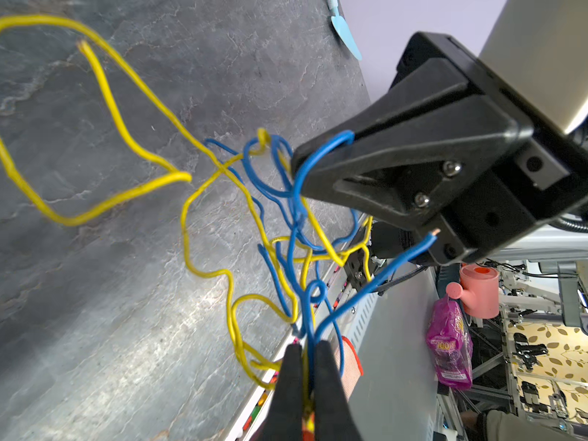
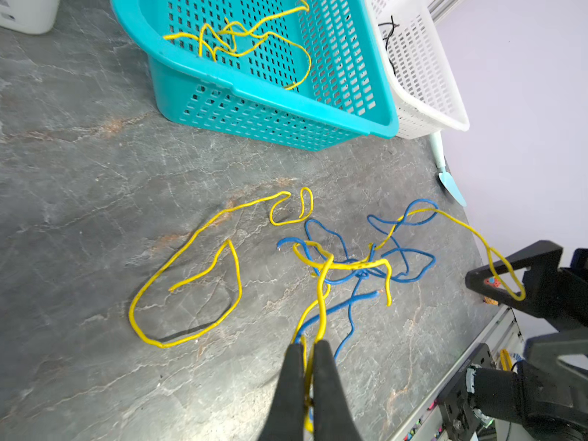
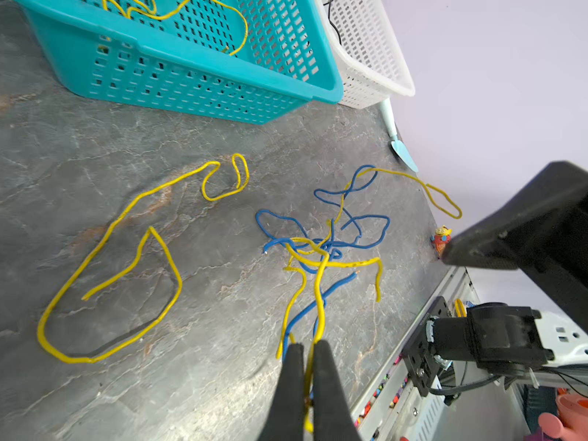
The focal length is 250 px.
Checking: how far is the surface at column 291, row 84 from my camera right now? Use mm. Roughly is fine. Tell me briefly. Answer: 212 mm, roughly.
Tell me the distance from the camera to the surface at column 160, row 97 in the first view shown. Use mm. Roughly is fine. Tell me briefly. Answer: Around 200 mm.
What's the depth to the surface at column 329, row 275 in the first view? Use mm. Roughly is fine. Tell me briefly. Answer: Around 344 mm.
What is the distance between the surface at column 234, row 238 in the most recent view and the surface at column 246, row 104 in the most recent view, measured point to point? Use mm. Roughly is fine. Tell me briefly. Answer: It's about 127 mm.
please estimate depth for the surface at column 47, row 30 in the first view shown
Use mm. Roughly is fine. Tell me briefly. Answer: It's about 155 mm away.
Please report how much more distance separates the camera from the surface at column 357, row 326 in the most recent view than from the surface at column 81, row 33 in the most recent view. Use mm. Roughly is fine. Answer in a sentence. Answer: The surface at column 357, row 326 in the most recent view sits 189 mm further back.
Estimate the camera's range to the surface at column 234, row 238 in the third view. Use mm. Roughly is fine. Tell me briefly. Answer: Around 254 mm.
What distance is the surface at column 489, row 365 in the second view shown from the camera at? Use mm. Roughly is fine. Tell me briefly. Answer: Roughly 444 mm.
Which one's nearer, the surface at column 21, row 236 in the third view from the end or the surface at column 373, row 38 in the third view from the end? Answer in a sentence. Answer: The surface at column 21, row 236 in the third view from the end is nearer.
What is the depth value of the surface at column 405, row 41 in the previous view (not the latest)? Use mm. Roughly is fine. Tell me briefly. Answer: About 527 mm.
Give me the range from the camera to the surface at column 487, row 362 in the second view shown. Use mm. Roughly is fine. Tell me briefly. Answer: Looks like 442 mm.
